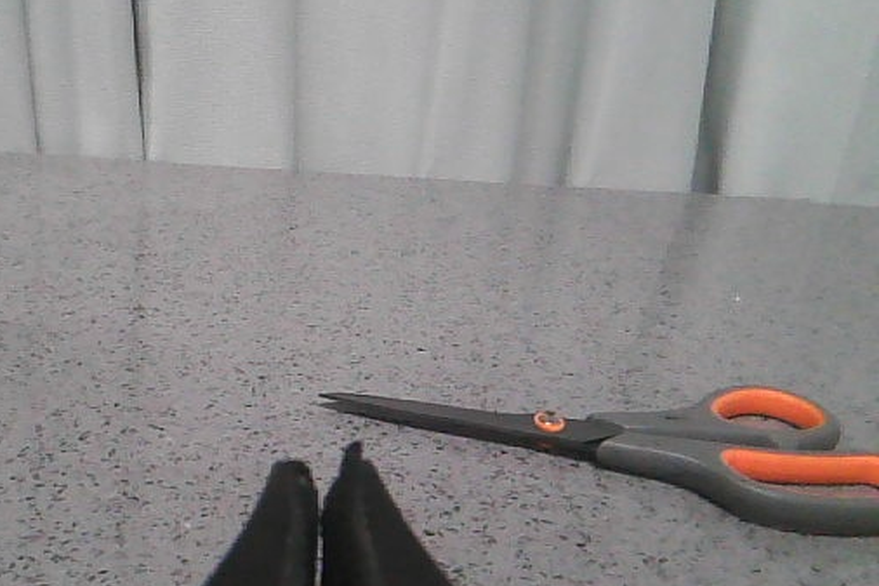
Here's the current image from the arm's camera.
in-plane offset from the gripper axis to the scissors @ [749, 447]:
Right 14.7 cm, down 8.4 cm.
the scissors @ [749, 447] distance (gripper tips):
22.9 cm.
